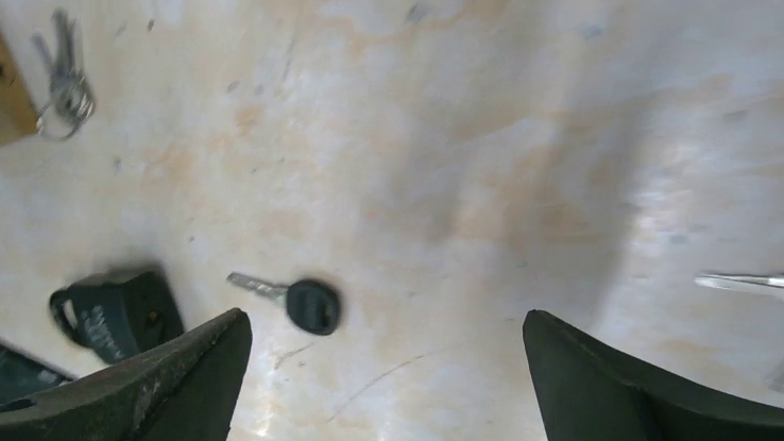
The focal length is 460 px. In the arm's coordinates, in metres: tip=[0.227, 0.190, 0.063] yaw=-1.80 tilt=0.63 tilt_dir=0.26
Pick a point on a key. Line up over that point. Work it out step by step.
Key: pixel (310, 299)
Going straight down, the gripper lands at: (432, 266)
Offset right in the picture ≈ -0.058 m
Offset up in the picture ≈ -0.022 m
Picture right, in the arm's axes = (cos(yaw), sin(yaw)) = (cos(-1.80), sin(-1.80)) = (-0.227, -0.974)
Picture up, in the arm's axes = (-sin(yaw), cos(yaw)) = (0.974, -0.227)
Move = offset right × picture right + offset up × picture up = -0.058 × (-0.227, -0.974) + (-0.022) × (0.974, -0.227) = (-0.008, 0.061) m
Goal = tip + move = (0.227, 0.190) + (-0.008, 0.061) = (0.219, 0.251) m
Distance to move = √((-0.008)² + 0.061²) = 0.062 m
Already lined up (within 0.02 m)? 0.062 ≥ 0.02, so no
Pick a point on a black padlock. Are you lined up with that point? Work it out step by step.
Black padlock: pixel (125, 320)
Going straight down, the gripper lands at: (432, 266)
Offset right in the picture ≈ -0.150 m
Offset up in the picture ≈ -0.038 m
Picture right, in the arm's axes = (cos(yaw), sin(yaw)) = (cos(-1.80), sin(-1.80)) = (-0.227, -0.974)
Picture up, in the arm's axes = (-sin(yaw), cos(yaw)) = (0.974, -0.227)
Move = offset right × picture right + offset up × picture up = -0.150 × (-0.227, -0.974) + (-0.038) × (0.974, -0.227) = (-0.003, 0.155) m
Goal = tip + move = (0.227, 0.190) + (-0.003, 0.155) = (0.224, 0.345) m
Distance to move = √((-0.003)² + 0.155²) = 0.155 m
Lined up (within 0.02 m)? 0.155 ≥ 0.02, so no
